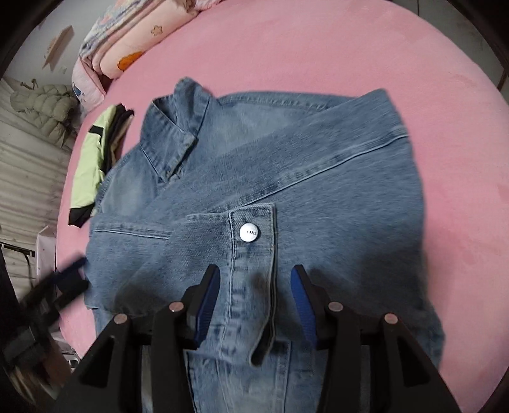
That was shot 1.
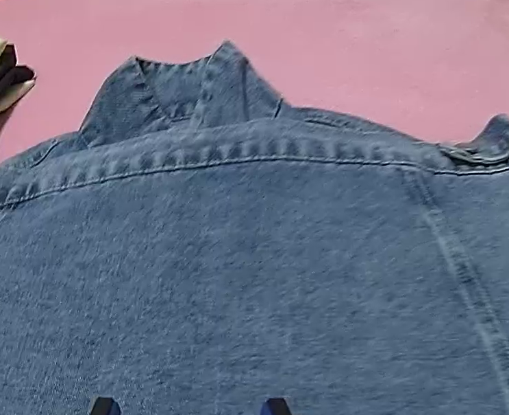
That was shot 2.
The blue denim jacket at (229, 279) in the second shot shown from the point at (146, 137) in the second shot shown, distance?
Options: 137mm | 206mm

137mm

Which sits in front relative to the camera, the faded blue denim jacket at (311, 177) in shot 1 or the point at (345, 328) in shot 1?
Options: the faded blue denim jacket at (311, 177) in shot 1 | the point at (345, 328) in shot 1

the point at (345, 328) in shot 1

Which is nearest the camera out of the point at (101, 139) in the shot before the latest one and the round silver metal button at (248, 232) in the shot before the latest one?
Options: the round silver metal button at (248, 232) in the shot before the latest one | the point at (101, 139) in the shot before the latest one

the round silver metal button at (248, 232) in the shot before the latest one

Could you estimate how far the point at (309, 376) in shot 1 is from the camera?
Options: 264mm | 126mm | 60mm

126mm

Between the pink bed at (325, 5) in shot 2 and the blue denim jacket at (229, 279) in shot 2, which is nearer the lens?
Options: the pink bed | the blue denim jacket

the blue denim jacket

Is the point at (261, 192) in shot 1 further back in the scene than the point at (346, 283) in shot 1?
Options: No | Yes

Yes

